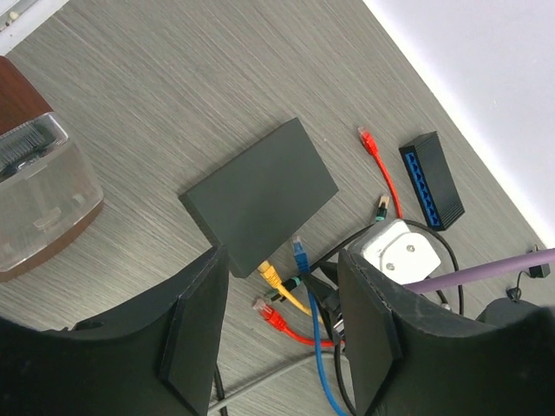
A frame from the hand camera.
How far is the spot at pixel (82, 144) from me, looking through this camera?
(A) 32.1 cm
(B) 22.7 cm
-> (A) 32.1 cm
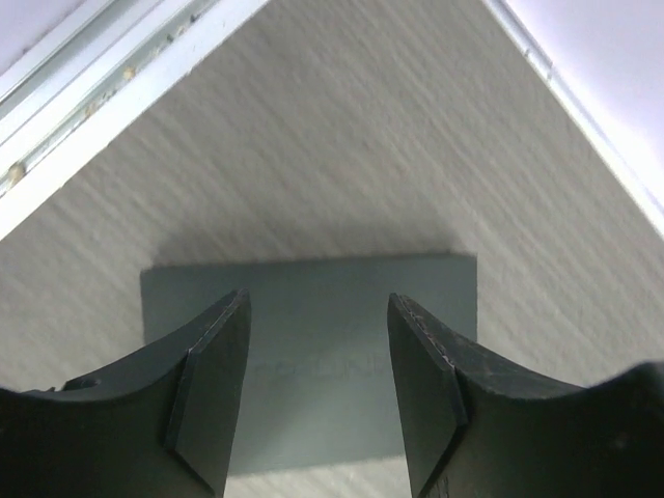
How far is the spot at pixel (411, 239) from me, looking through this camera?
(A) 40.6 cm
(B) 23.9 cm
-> (B) 23.9 cm
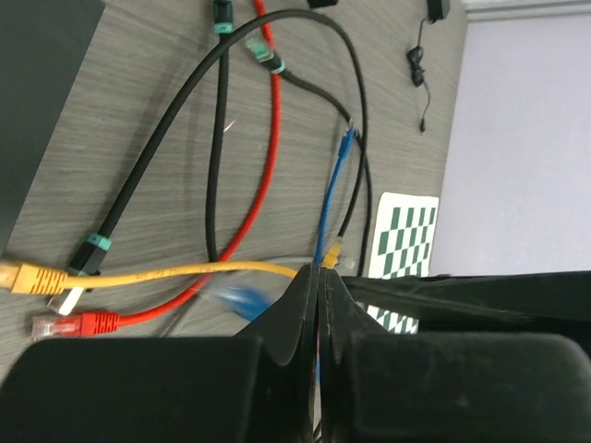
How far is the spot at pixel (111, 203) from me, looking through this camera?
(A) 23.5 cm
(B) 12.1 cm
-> (A) 23.5 cm
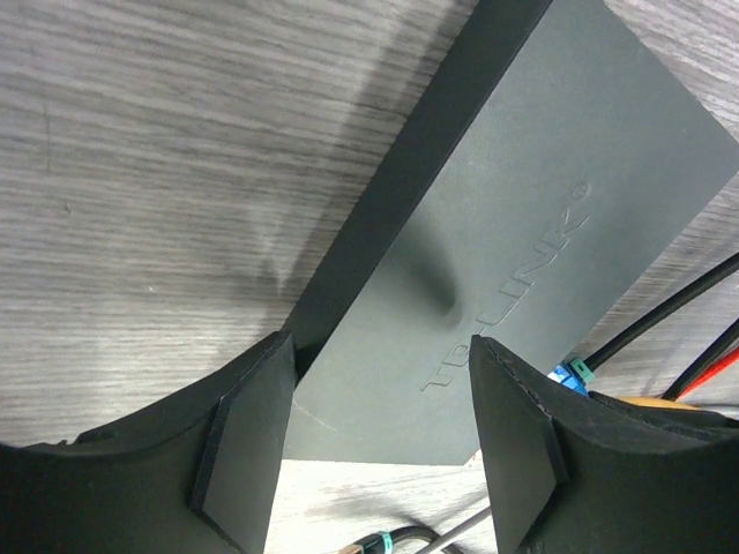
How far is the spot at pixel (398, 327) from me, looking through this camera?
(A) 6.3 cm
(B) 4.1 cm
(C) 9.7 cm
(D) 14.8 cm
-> (D) 14.8 cm
